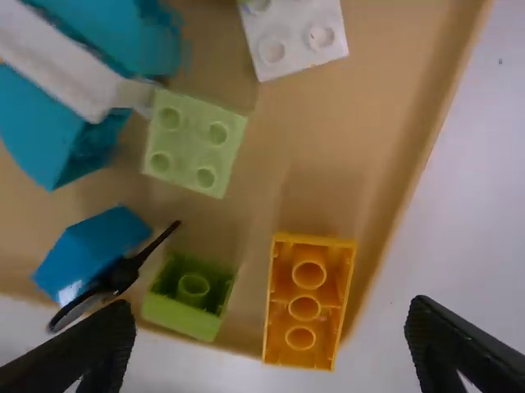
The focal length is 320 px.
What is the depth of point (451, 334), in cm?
7.3
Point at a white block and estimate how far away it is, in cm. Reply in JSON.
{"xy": [294, 37], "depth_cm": 10.5}
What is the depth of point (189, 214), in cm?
14.2
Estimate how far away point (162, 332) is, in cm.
15.6
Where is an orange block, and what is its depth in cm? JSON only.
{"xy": [305, 305], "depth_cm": 13.1}
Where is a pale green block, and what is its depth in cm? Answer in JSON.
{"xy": [194, 143], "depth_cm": 10.8}
